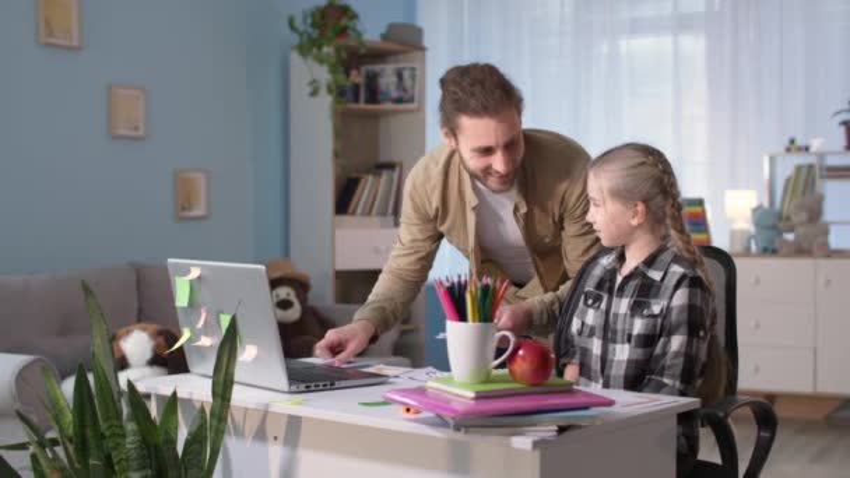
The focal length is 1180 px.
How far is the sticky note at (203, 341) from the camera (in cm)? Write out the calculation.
Edge pixels: (190, 342), (215, 344)
Real size ≈ 4.6 cm
Size in the image = sqrt((215 - 190)^2 + (344 - 342)^2) = 25 px
Depth = focal length * real size / size in the image = 1180 * 4.6 / 25 = 217.1 cm
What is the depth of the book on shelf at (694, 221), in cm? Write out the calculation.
Edge pixels: (691, 197), (700, 245)
Real size ≈ 23.1 cm
Size in the image = sqrt((700 - 691)^2 + (245 - 197)^2) = 49 px
Depth = focal length * real size / size in the image = 1180 * 23.1 / 49 = 556.3 cm
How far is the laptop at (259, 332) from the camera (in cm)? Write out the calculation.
Edge pixels: (188, 364), (388, 378)
Real size ≈ 35.8 cm
Size in the image = sqrt((388 - 188)^2 + (378 - 364)^2) = 200 px
Depth = focal length * real size / size in the image = 1180 * 35.8 / 200 = 211.2 cm
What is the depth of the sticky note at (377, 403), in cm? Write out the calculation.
Edge pixels: (359, 405), (390, 402)
Real size ≈ 5.0 cm
Size in the image = sqrt((390 - 359)^2 + (405 - 402)^2) = 31 px
Depth = focal length * real size / size in the image = 1180 * 5.0 / 31 = 190.3 cm
